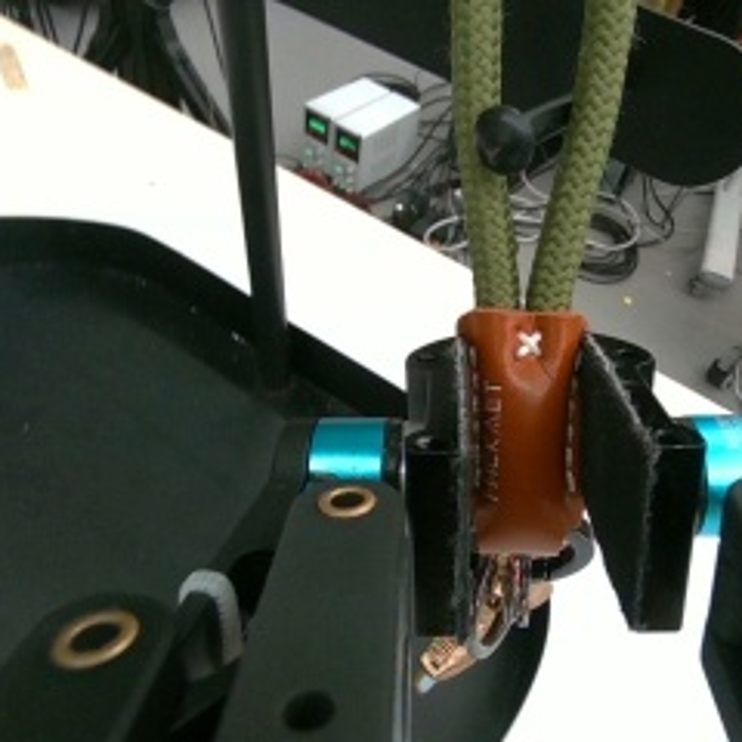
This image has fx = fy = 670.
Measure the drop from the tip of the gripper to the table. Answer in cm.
14.1
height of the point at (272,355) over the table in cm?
2.4
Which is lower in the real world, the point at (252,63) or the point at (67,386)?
point at (67,386)
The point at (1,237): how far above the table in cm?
2.0
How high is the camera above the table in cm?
22.2
